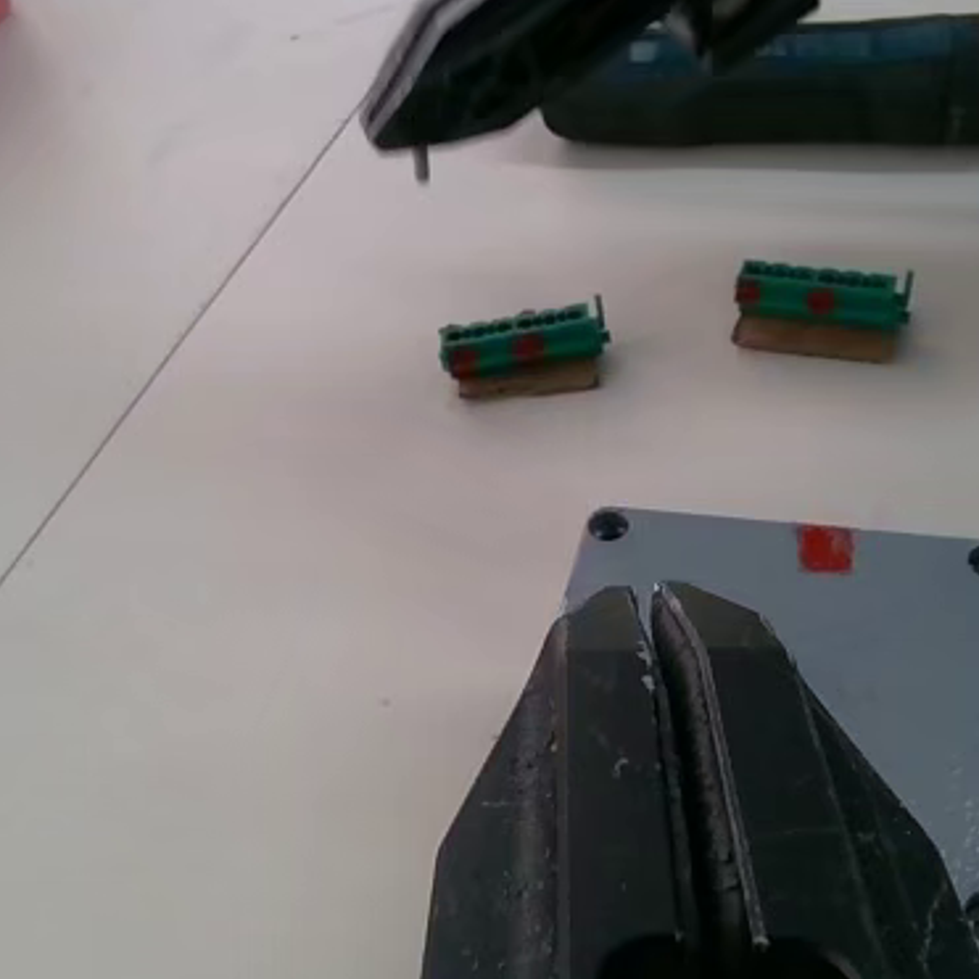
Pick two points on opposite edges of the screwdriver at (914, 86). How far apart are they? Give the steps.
Actual span ≈ 3.7 cm
Edges: (914, 19), (914, 143)
Apparent span = 143 − 19 = 124 px
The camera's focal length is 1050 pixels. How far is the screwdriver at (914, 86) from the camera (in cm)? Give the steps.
Distance from the camera = focal length × actual span / apparent span = 1050 × 3.7 / 124 = 31.3 cm
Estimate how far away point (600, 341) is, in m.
0.295
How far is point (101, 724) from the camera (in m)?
0.254
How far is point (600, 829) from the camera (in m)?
0.062
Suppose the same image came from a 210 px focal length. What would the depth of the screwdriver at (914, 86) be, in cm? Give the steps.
Distance from the camera = focal length × actual span / apparent span = 210 × 3.7 / 124 = 6.3 cm
